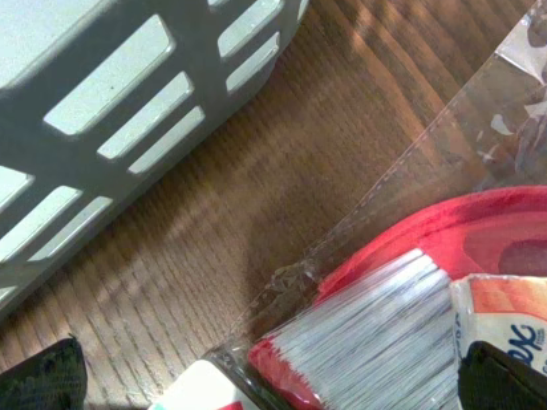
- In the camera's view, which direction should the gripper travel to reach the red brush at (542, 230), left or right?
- Right
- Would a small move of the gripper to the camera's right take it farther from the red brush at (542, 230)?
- No
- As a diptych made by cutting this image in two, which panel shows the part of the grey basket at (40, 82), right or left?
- Left
